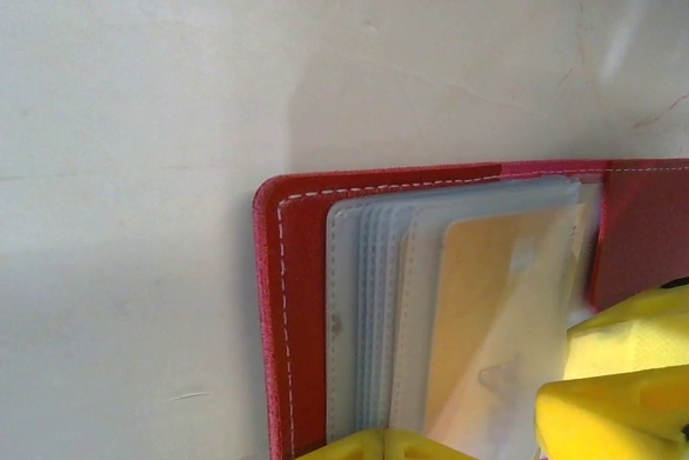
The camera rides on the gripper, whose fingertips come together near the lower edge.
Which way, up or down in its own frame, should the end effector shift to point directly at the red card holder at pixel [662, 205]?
up
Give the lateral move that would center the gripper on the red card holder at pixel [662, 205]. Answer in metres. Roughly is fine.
right by 0.09 metres
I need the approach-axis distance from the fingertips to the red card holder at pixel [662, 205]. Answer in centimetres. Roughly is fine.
7 centimetres
